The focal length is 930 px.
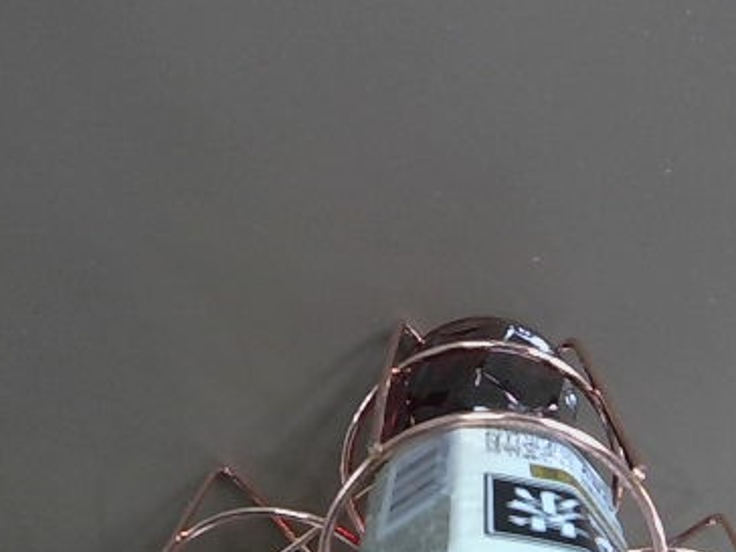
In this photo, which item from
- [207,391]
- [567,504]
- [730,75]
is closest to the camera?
[567,504]

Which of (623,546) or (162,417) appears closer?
(623,546)

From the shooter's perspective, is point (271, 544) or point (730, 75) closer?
point (730, 75)

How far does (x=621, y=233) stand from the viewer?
32.2 centimetres

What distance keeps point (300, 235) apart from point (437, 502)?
16.1 cm

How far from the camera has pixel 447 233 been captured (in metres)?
0.325

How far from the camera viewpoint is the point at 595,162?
0.317 meters

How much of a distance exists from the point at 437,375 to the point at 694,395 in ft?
0.359

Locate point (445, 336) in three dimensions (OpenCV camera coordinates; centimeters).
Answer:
(2.7, 2.1, 32.6)

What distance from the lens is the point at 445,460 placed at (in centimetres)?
19.6

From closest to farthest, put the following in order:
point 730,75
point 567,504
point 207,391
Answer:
1. point 567,504
2. point 730,75
3. point 207,391

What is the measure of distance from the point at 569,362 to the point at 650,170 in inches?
2.87

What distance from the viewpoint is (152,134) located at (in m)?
0.322

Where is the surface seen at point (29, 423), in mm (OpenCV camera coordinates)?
(-126, 55, 350)

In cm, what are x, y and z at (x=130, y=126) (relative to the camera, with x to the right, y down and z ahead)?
(-8.0, -5.0, 32.2)

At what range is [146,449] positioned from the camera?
35.0cm

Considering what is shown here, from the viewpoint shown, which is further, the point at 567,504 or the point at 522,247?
the point at 522,247

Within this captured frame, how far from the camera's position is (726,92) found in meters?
0.310

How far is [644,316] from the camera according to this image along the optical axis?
329 mm

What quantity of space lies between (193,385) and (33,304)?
63mm

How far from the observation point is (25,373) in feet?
1.132

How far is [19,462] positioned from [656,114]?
0.262 metres
